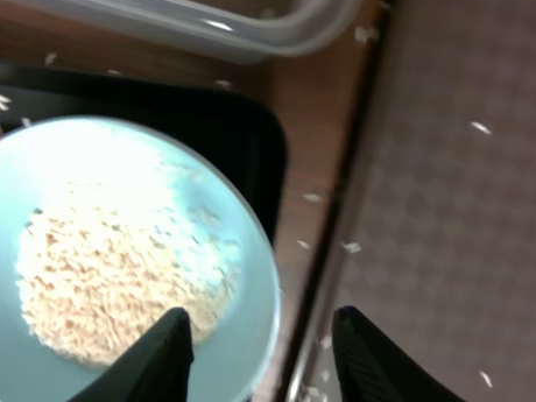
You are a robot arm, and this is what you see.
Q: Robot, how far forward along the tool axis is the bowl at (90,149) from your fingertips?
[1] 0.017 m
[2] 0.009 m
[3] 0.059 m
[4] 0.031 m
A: [3]
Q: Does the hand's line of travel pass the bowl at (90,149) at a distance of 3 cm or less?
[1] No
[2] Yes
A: [1]
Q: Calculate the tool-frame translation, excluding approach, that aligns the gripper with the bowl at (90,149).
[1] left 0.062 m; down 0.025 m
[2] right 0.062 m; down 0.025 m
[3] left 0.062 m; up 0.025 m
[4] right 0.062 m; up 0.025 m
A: [3]
